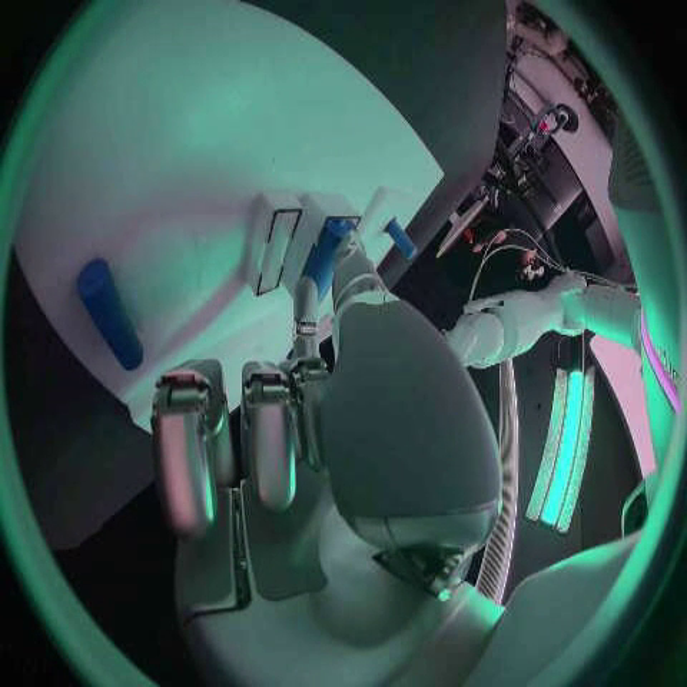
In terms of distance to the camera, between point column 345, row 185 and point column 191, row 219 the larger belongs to point column 345, row 185.
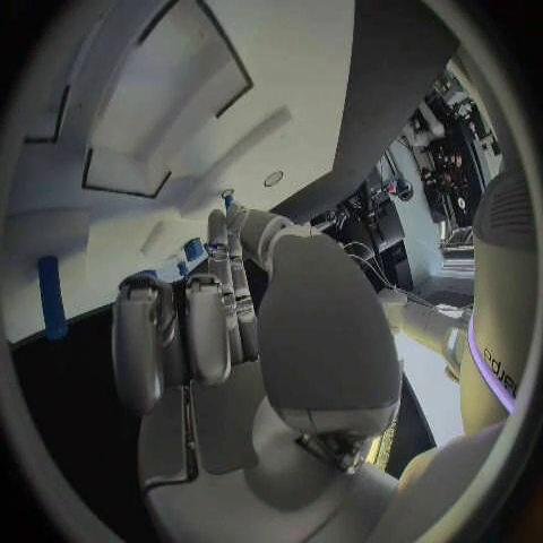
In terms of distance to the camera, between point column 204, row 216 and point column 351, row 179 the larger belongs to point column 351, row 179.
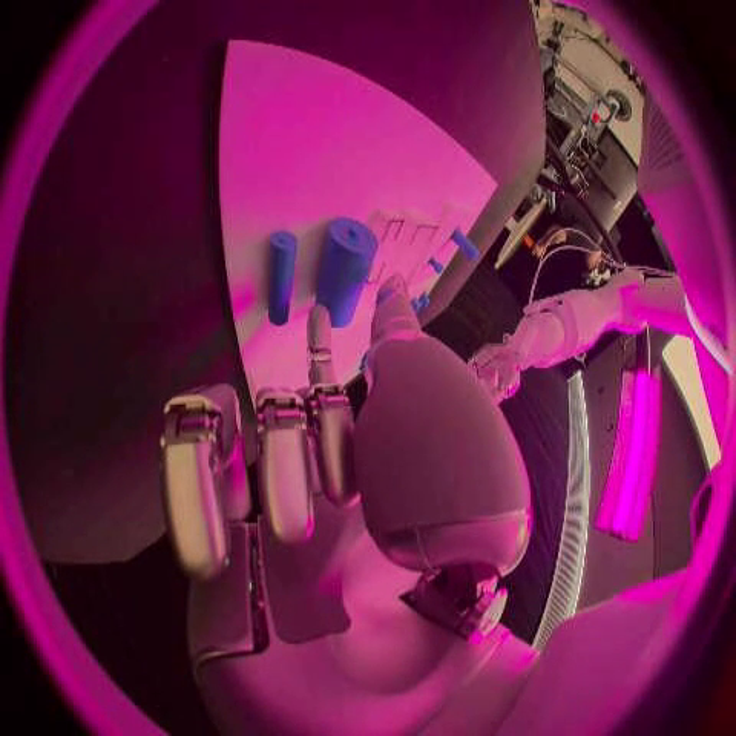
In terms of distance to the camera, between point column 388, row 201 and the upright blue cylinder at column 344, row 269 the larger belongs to point column 388, row 201.
